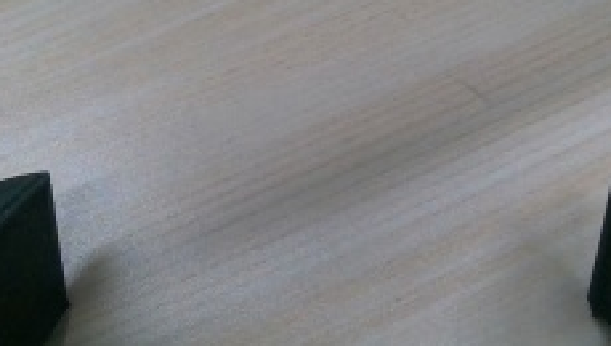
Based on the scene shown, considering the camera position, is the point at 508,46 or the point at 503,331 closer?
the point at 503,331

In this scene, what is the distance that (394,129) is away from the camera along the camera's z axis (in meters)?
0.115

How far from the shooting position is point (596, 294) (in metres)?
0.100

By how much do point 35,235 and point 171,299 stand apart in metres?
0.028

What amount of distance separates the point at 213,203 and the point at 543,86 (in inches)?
2.82

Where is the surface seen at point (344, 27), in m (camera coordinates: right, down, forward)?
(0.008, -0.031, 0.126)

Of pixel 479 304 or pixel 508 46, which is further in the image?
pixel 508 46

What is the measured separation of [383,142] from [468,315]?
36mm

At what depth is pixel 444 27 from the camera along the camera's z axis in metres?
0.127

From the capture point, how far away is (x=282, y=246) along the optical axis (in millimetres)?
104

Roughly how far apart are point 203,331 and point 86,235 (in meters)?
0.028

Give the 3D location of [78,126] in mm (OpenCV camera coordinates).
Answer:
(-45, -9, 112)

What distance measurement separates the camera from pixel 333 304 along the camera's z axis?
0.099 meters

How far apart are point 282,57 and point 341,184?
3.1 centimetres

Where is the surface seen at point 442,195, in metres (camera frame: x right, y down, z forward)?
(0.025, 0.004, 0.109)

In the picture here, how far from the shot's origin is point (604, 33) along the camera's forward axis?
0.420 ft

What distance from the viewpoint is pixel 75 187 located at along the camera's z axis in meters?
0.107

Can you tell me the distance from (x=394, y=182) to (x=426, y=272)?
0.059ft

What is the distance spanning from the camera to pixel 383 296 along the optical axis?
10.0 centimetres

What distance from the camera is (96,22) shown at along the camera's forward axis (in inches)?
4.86
